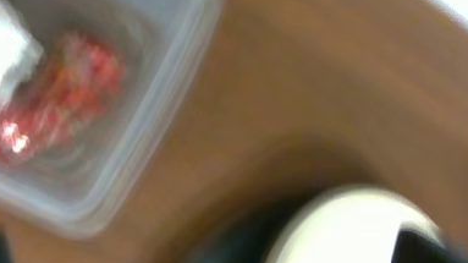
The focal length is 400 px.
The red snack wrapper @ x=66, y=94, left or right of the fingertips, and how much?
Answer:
Approximately 0.102 m to the left.
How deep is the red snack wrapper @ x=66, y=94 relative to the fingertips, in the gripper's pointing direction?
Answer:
The red snack wrapper @ x=66, y=94 is 0.198 m ahead.
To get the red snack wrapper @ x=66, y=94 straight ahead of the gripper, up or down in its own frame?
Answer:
Go down.
